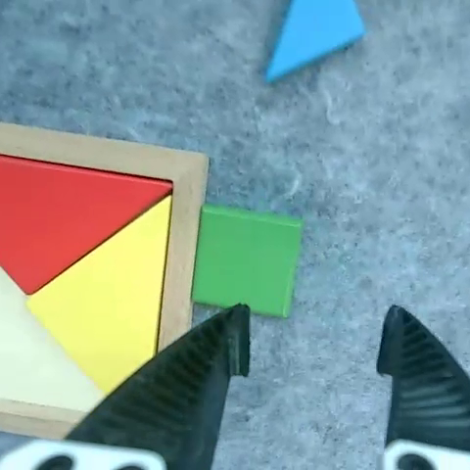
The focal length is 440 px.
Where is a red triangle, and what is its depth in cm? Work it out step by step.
Position in the image: (36, 214)
Edges: (44, 284), (63, 165)
Apparent size = sqrt((63 - 44)**2 + (284 - 165)**2) = 121 px
True size ~ 4.3 cm
Distance from the camera = focal length * true size / apparent size = 440 * 4.3 / 121 = 15.6 cm
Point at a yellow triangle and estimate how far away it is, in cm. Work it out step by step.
Position in the image: (100, 307)
Edges: (96, 249), (158, 333)
Apparent size = sqrt((158 - 96)**2 + (333 - 249)**2) = 104 px
True size ~ 3.7 cm
Distance from the camera = focal length * true size / apparent size = 440 * 3.7 / 104 = 15.7 cm
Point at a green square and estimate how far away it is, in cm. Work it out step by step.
Position in the image: (248, 250)
Edges: (197, 252), (294, 268)
Apparent size = sqrt((294 - 197)**2 + (268 - 252)**2) = 98 px
True size ~ 3.4 cm
Distance from the camera = focal length * true size / apparent size = 440 * 3.4 / 98 = 15.3 cm
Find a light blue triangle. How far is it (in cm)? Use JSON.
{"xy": [319, 26], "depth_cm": 13.2}
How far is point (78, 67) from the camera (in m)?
0.147
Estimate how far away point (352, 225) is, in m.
0.155
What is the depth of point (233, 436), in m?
0.178
